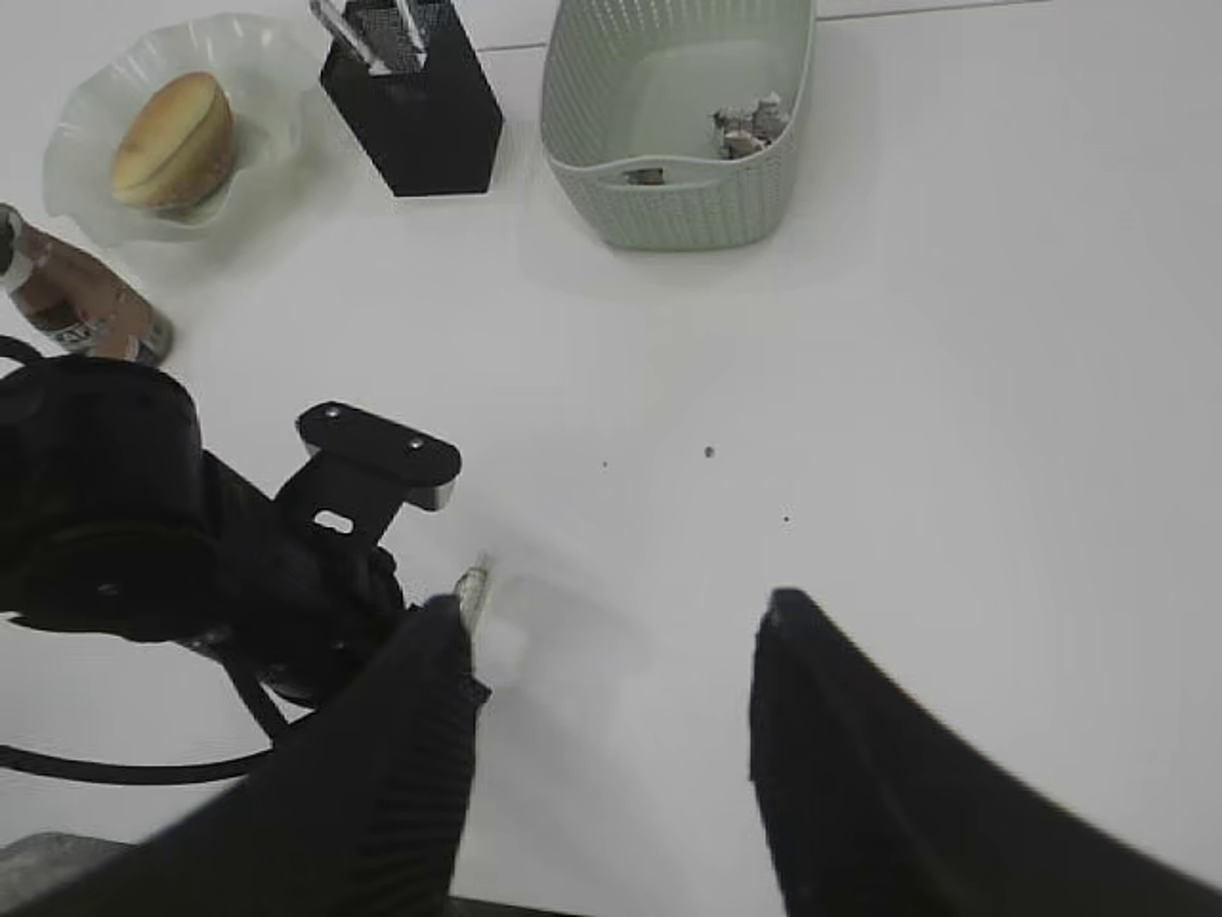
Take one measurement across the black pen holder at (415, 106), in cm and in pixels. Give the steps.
Actual size: about 9.6 cm
Edges: (350, 127), (480, 68)
Apparent size = sqrt((480 - 350)^2 + (127 - 68)^2) = 143 px
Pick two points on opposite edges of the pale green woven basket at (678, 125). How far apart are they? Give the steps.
Actual size: about 15.3 cm
Edges: (541, 126), (800, 126)
Apparent size = 800 - 541 = 259 px
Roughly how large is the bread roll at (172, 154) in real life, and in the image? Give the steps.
Actual size: about 9.2 cm
Edges: (172, 83), (172, 209)
Apparent size = 209 - 83 = 126 px
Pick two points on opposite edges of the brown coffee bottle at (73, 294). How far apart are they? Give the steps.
Actual size: about 5.7 cm
Edges: (46, 337), (96, 261)
Apparent size = sqrt((96 - 46)^2 + (337 - 261)^2) = 91 px
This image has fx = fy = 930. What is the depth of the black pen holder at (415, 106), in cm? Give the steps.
Depth = focal length * actual size / apparent size = 930 * 9.6 / 143 = 62.4 cm
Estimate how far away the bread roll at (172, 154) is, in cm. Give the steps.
Depth = focal length * actual size / apparent size = 930 * 9.2 / 126 = 67.9 cm
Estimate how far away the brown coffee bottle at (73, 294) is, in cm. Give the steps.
Depth = focal length * actual size / apparent size = 930 * 5.7 / 91 = 58.3 cm
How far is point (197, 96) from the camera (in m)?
0.69
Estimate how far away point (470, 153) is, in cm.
62.9
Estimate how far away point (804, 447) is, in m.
0.52
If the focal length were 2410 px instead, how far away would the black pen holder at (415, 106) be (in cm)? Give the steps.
Depth = focal length * actual size / apparent size = 2410 * 9.6 / 143 = 161.8 cm
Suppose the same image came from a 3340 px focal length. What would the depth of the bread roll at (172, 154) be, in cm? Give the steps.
Depth = focal length * actual size / apparent size = 3340 * 9.2 / 126 = 243.9 cm
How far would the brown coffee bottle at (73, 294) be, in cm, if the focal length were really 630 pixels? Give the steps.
Depth = focal length * actual size / apparent size = 630 * 5.7 / 91 = 39.5 cm
